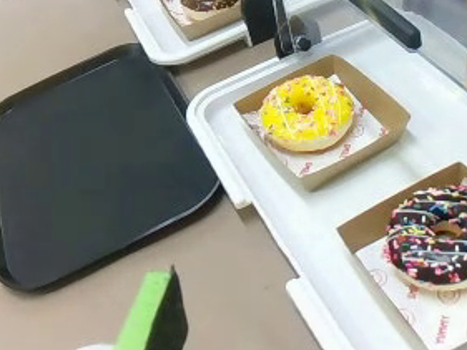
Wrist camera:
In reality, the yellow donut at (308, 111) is 92 mm wide.
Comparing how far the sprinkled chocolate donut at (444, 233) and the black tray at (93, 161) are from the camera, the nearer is the sprinkled chocolate donut.
